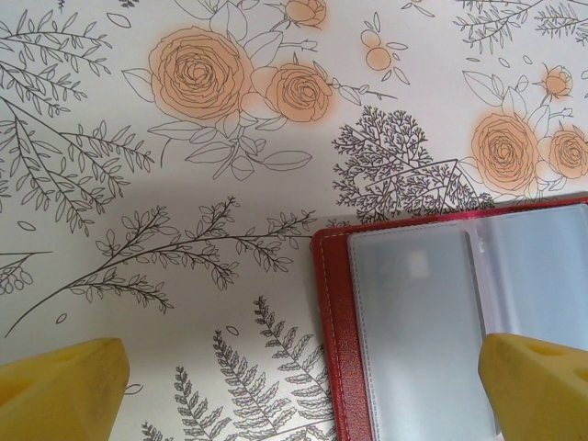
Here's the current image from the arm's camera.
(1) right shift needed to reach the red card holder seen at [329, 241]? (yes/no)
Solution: yes
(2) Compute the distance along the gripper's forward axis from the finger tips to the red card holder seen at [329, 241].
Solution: That'd be 5.6 cm.
